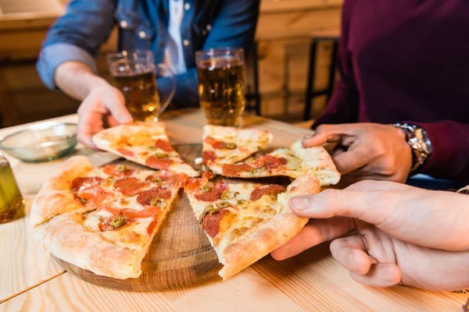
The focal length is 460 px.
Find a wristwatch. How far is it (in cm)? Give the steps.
Location: (417, 143)
Edges: (408, 123), (423, 164)
Span in the image = sqrt((423 - 408)^2 + (164 - 123)^2) = 44 px
Real span ≈ 5.3 cm
Depth = focal length * real span / span in the image = 460 * 5.3 / 44 = 55.4 cm
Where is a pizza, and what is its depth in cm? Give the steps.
Location: (103, 215)
Edges: (34, 226), (177, 195)
Span in the image = sqrt((177 - 34)^2 + (226 - 195)^2) = 146 px
Real span ≈ 16.4 cm
Depth = focal length * real span / span in the image = 460 * 16.4 / 146 = 51.7 cm
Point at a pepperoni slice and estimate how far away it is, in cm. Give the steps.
Location: (142, 212)
Edges: (122, 214), (162, 211)
Span in the image = sqrt((162 - 122)^2 + (214 - 211)^2) = 40 px
Real span ≈ 4.5 cm
Depth = focal length * real span / span in the image = 460 * 4.5 / 40 = 51.8 cm
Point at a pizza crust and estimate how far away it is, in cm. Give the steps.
Location: (87, 248)
Edges: (38, 226), (141, 272)
Span in the image = sqrt((141 - 38)^2 + (272 - 226)^2) = 113 px
Real span ≈ 10.9 cm
Depth = focal length * real span / span in the image = 460 * 10.9 / 113 = 44.4 cm
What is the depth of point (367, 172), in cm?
55.8
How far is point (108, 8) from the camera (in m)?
0.912
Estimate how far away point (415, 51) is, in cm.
67.3
